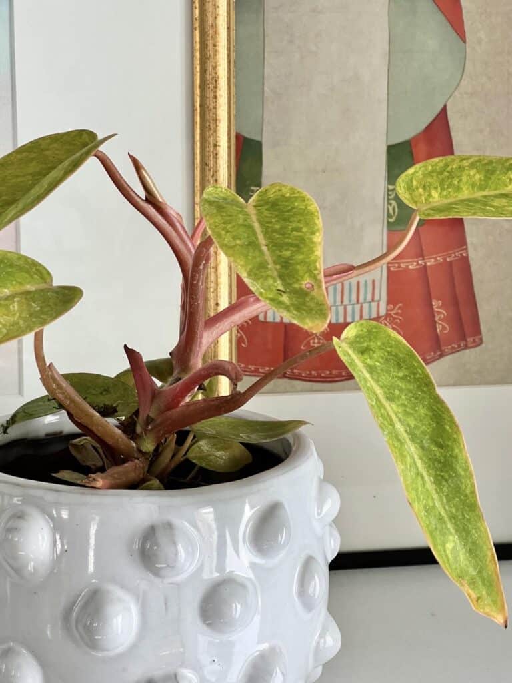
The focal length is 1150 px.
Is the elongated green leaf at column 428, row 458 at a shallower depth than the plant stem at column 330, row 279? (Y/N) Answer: Y.
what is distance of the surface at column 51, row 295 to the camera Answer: 459 millimetres.
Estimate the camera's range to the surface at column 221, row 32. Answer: 702 millimetres.
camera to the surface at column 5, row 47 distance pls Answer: 685 millimetres.
